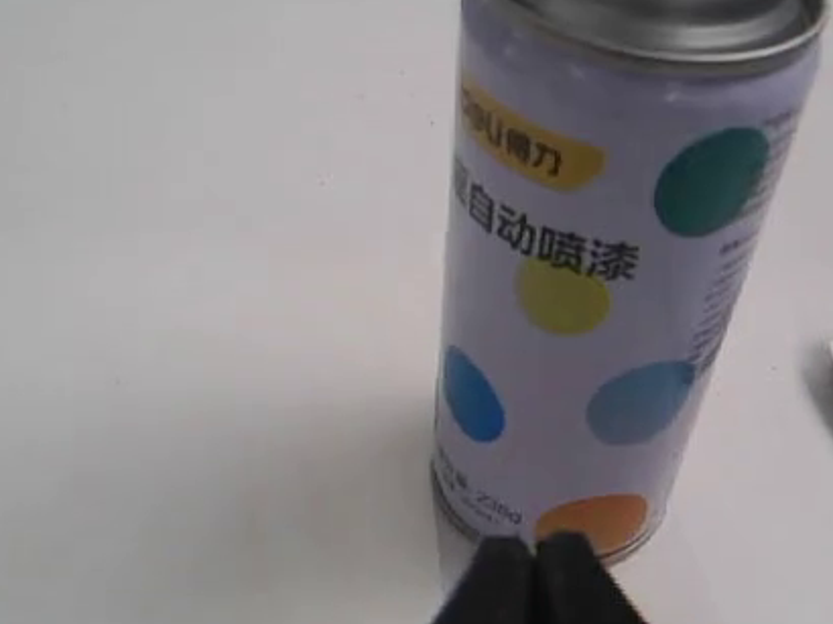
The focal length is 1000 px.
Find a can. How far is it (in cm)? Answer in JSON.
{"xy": [638, 72], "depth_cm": 14.4}
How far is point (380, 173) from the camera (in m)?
0.340
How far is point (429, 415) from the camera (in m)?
0.265
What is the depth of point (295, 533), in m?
0.235
